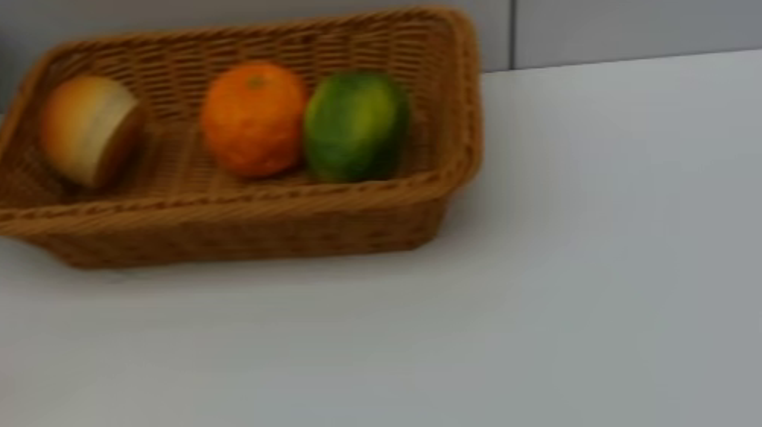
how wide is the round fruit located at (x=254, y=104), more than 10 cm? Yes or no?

No.

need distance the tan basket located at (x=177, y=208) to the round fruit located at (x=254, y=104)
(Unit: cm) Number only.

10.1

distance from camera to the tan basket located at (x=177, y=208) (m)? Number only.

0.510

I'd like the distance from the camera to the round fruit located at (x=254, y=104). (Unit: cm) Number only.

57.2

